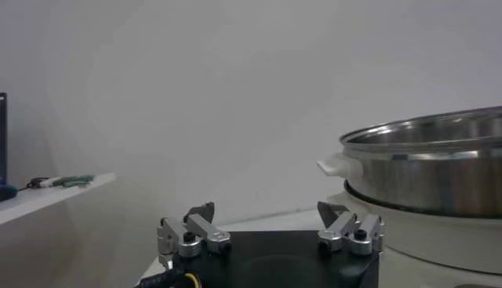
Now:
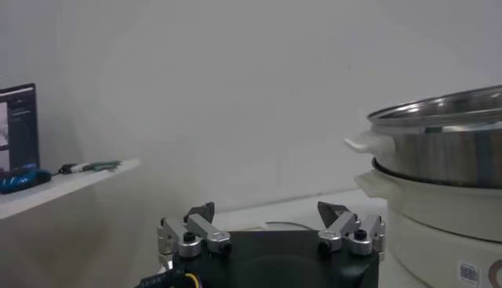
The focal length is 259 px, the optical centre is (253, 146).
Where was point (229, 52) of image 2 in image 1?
[210, 68]
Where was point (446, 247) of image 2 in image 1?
[412, 272]
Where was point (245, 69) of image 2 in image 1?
[226, 86]
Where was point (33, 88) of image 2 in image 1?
[4, 98]
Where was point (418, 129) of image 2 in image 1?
[385, 155]
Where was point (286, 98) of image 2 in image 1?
[266, 115]
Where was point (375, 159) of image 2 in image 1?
[347, 181]
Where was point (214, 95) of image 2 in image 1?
[194, 110]
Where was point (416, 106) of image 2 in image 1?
[389, 129]
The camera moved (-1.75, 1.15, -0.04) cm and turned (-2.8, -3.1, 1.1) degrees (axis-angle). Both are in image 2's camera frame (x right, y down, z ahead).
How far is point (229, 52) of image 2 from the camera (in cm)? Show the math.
Match in image 1: (210, 68)
Lens distortion: small
With the camera's turn undone = (210, 68) rotated by (2.8, 3.1, -1.1) degrees = (222, 55)
Disparity in x = 222 - 229 = -7 px, too small to triangulate
Depth by eye ~ 68.2 cm
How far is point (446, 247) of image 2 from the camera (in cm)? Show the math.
Match in image 1: (412, 272)
Lens distortion: small
With the camera's turn undone = (412, 272) rotated by (2.8, 3.1, -1.1) degrees = (430, 258)
Disparity in x = 430 - 446 = -16 px
Pixels from centre = 430 - 253 = 177 px
Depth = (focal length * move right - pixels from centre * move ahead) / disparity = (259 * (-1.75) - 177 * (-0.04)) / (-16) = (-453.25 - (-7.08)) / (-16) = -446.17 / (-16) = 27.9 cm
